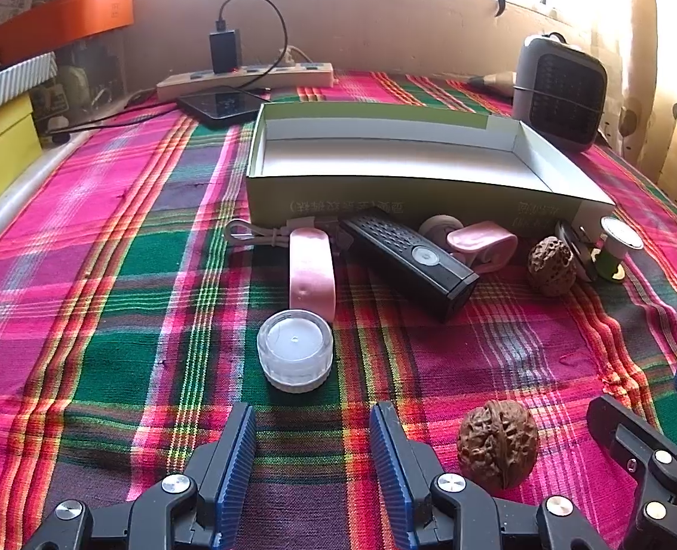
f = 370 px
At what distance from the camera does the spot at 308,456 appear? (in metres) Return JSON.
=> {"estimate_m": 0.112}
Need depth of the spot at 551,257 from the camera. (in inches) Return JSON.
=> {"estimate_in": 6.4}
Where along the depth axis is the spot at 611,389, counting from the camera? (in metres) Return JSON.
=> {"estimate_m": 0.133}
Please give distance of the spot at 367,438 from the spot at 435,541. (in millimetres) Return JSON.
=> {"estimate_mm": 61}
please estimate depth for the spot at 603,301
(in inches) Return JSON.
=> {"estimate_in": 7.0}
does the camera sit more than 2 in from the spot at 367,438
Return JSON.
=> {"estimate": true}
